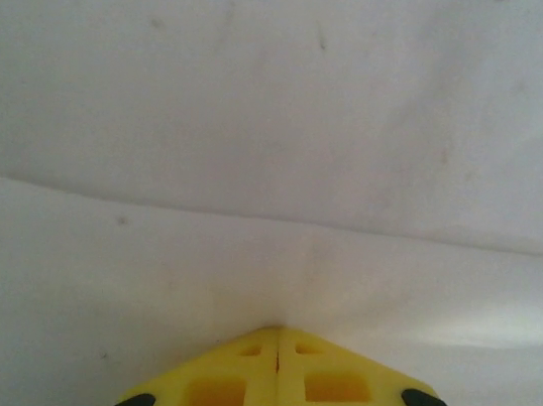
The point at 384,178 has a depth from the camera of 9 cm.
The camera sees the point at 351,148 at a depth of 9 cm.
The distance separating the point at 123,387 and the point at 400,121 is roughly 8 cm.
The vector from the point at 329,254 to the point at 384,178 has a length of 2 cm.
